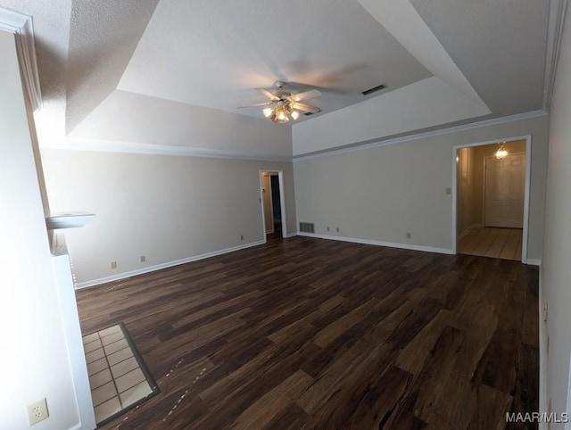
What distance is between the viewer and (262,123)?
5371mm

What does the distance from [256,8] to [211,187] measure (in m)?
3.75

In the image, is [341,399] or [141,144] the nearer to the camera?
[341,399]

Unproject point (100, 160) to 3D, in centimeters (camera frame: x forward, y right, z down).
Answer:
(398, -312, -93)

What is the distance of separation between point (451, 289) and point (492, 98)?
94.0 inches

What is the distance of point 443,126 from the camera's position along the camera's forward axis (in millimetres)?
4008

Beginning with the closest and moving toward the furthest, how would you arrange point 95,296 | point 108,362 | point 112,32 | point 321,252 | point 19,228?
point 19,228
point 112,32
point 108,362
point 95,296
point 321,252

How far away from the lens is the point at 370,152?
5.37m

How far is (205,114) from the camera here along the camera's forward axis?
441 centimetres

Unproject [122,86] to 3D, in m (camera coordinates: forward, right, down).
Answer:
(3.37, -2.33, -1.84)

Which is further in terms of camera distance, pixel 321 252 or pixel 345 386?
pixel 321 252

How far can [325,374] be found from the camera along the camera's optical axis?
1774 millimetres

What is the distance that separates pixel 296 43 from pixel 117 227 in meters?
4.07

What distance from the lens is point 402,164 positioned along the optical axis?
193 inches

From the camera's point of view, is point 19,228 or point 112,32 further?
point 112,32

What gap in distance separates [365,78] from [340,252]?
3.21 meters

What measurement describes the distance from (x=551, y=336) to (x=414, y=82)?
3.90 meters

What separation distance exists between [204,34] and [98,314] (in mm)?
3468

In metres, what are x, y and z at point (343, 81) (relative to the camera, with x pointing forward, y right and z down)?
(3.63, 0.89, -2.05)

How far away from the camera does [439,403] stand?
1.49m

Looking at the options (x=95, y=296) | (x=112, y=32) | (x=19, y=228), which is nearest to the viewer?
(x=19, y=228)

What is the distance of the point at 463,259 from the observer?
4.12 metres

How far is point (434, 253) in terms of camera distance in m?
4.53
